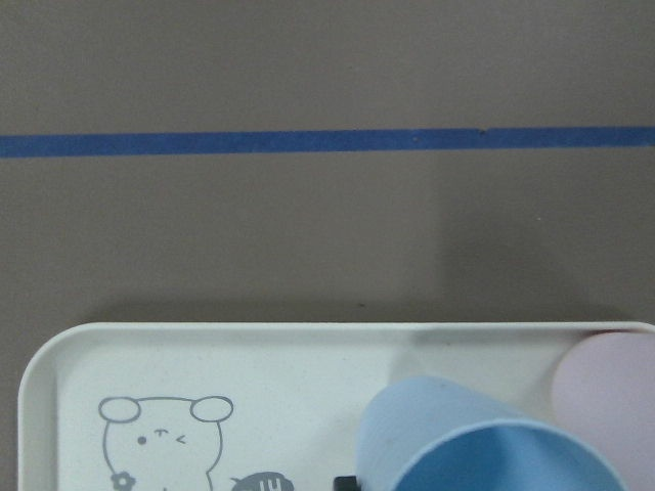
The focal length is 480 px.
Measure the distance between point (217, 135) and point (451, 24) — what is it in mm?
122

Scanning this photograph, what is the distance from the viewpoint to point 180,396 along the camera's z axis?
21.5 cm

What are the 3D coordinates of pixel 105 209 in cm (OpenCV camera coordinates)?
(-10.1, -1.8, 21.6)

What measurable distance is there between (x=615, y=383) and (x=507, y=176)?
0.331 ft

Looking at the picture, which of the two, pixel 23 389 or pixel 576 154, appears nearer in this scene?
pixel 23 389

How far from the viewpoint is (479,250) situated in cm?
22.7

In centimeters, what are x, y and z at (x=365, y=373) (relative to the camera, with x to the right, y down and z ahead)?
(1.7, 5.8, 22.1)

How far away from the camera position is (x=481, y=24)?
0.23 meters

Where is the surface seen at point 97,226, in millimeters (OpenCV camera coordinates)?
(-104, -10, 216)

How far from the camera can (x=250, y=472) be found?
0.22 m

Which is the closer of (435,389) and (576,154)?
(435,389)

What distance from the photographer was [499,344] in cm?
22.4

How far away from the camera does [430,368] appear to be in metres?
0.22

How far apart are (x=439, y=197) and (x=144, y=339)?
0.492 feet

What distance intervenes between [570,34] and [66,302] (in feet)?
0.88

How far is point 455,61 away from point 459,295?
4.36 inches

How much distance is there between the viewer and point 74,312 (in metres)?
0.21

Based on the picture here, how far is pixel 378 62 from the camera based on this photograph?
0.733 ft

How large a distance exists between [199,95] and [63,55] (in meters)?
0.06

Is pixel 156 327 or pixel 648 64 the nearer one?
pixel 156 327

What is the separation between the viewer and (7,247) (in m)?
0.21
